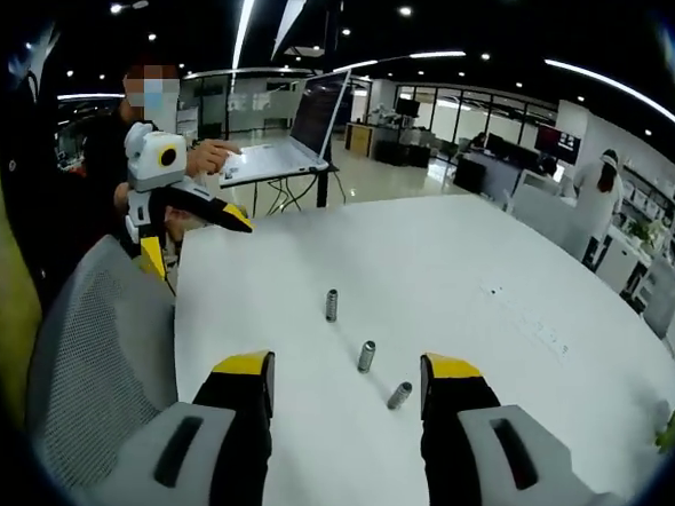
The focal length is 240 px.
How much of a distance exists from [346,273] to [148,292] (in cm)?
36.1

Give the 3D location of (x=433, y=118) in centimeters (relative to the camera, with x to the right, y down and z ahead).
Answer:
(235.5, -333.5, 499.2)

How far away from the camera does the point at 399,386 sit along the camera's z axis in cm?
22.0

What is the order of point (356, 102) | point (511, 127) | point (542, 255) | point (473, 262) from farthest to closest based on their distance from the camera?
point (356, 102)
point (511, 127)
point (542, 255)
point (473, 262)

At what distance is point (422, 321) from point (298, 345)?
0.202 m

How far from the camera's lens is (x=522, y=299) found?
1.363 ft

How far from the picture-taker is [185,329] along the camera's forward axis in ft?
1.014

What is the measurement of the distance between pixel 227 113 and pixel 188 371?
6.104m

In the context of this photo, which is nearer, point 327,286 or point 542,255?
point 327,286

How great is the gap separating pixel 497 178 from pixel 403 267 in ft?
14.599

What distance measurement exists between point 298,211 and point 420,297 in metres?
0.421

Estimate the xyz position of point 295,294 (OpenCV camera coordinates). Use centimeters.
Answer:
(-7.1, 7.1, 40.1)

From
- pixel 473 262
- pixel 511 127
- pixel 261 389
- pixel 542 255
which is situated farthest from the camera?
pixel 511 127

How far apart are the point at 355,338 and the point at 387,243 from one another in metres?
0.292

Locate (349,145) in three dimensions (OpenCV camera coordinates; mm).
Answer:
(266, -2431, 5118)

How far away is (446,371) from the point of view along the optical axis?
85 mm

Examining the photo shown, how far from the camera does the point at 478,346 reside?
0.320 meters

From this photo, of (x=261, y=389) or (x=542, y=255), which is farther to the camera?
(x=542, y=255)

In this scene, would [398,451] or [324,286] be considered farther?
[324,286]

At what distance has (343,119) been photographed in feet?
17.209

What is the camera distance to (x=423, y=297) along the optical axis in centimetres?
41.8

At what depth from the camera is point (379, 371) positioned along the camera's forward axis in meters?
0.290

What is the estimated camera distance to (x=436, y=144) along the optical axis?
5.144m
